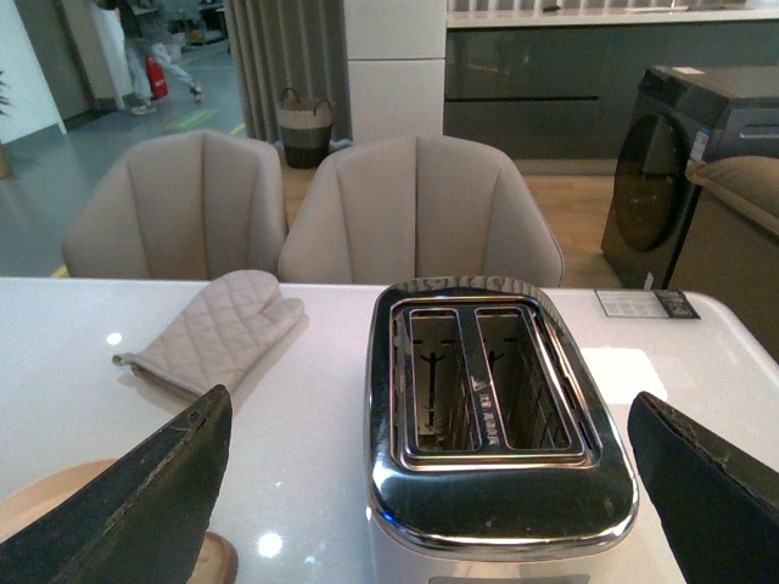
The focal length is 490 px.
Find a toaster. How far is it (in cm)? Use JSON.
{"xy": [502, 477], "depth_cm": 26.2}
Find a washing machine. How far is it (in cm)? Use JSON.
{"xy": [721, 118], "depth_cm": 147.4}
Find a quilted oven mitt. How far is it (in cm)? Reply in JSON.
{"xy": [239, 315], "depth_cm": 68.4}
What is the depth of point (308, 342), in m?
0.675
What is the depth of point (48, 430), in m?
0.546
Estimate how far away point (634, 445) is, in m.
0.099
